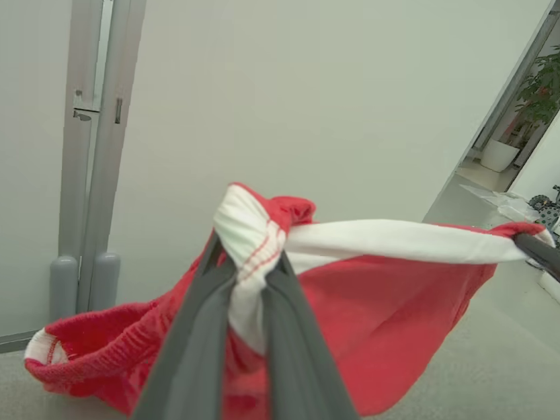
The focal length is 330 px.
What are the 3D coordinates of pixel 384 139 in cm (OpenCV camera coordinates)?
(22.7, -15.6, 76.2)

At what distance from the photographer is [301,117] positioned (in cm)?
59.4

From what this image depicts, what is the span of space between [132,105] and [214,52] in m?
0.136

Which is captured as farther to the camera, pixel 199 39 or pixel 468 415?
pixel 199 39

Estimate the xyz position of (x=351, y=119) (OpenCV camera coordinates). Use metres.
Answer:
(0.138, -0.177, 0.670)

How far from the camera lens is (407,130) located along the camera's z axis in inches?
31.23

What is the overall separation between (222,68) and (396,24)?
346 mm

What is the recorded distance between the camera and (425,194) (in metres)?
1.002

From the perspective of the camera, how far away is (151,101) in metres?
0.434

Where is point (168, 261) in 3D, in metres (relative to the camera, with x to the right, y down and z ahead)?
(-0.210, 0.098, 0.598)

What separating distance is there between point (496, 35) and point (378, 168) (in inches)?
15.72

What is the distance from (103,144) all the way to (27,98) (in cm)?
10.5

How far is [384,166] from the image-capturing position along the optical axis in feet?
2.671

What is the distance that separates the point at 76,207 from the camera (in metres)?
0.450

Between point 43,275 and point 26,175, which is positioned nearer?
point 26,175

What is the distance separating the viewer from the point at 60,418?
7.48 inches

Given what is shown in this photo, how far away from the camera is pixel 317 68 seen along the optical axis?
56.0 centimetres

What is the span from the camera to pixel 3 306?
1.504 feet

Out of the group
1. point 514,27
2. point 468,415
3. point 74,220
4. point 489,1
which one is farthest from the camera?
point 514,27

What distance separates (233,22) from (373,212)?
1.982ft

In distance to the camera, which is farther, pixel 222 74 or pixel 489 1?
pixel 489 1

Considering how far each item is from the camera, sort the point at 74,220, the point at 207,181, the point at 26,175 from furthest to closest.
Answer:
the point at 207,181, the point at 74,220, the point at 26,175

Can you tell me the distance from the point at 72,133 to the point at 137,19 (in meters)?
0.167
